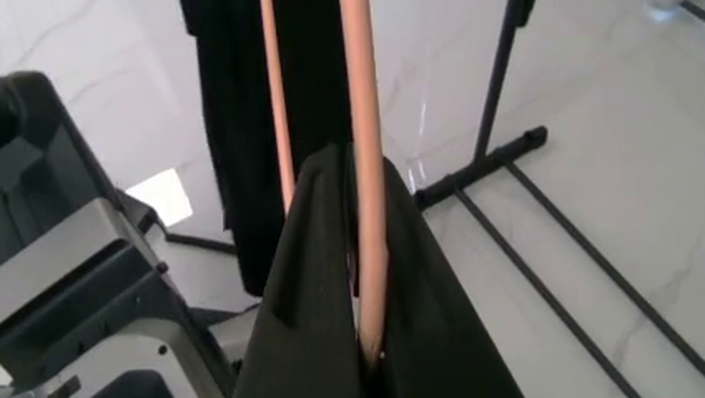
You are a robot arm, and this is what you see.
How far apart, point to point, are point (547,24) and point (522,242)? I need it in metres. 0.71 metres
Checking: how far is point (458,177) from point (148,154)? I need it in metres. 0.80 metres
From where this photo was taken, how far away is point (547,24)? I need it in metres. 1.58 metres
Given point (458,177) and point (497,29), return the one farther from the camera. point (497,29)
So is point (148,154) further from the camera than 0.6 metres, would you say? yes
